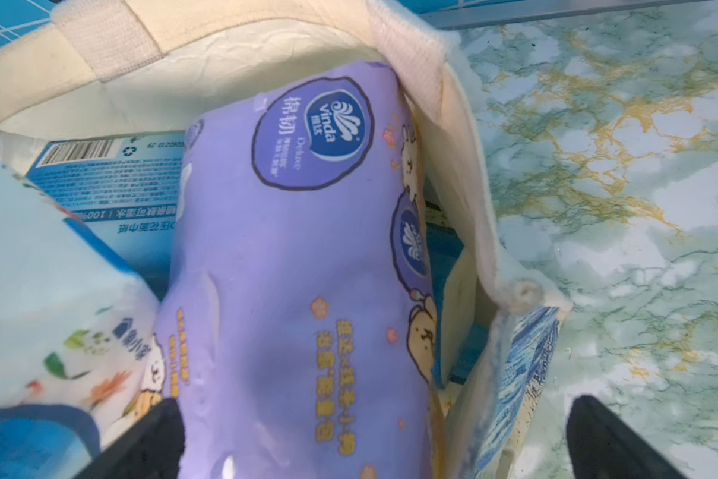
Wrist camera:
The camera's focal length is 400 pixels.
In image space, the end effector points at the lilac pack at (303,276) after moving up.
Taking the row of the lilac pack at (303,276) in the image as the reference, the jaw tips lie below it.
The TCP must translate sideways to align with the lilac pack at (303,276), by 0.019m to the left.
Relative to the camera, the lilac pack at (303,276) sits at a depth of 0.117m.
